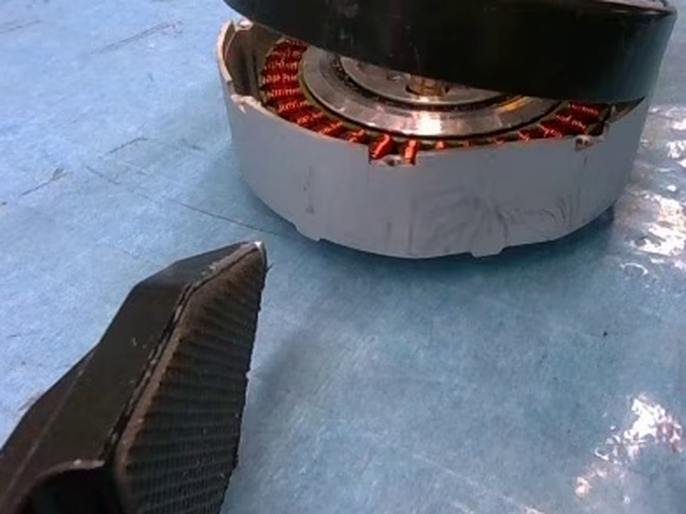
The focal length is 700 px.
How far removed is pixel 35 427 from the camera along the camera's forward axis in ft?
0.225

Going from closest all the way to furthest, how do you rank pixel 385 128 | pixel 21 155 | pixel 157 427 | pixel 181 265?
pixel 157 427
pixel 181 265
pixel 385 128
pixel 21 155

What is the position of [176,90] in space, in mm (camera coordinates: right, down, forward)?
(-46, -46, 195)

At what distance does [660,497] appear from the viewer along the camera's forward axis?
0.100 metres

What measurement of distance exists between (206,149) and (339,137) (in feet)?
0.192

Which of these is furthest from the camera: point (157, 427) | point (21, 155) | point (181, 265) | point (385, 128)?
point (21, 155)

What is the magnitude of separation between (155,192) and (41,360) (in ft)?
0.157

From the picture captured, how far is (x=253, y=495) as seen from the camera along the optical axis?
106mm

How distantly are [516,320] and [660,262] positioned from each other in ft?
0.115

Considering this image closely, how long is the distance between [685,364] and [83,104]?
0.527ft

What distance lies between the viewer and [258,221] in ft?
0.496

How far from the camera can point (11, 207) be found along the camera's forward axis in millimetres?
159

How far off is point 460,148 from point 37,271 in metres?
0.087

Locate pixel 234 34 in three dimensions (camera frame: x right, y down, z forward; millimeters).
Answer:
(-23, -47, 145)

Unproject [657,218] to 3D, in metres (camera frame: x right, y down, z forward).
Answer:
(0.069, -0.008, 0.144)

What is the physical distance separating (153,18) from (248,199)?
108mm

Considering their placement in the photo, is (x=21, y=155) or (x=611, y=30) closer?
(x=611, y=30)

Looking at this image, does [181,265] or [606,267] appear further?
[606,267]

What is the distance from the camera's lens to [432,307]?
130 mm

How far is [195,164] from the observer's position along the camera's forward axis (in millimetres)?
168

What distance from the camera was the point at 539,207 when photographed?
4.81 inches

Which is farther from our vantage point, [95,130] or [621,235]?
[95,130]

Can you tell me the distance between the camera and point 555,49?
0.100 m
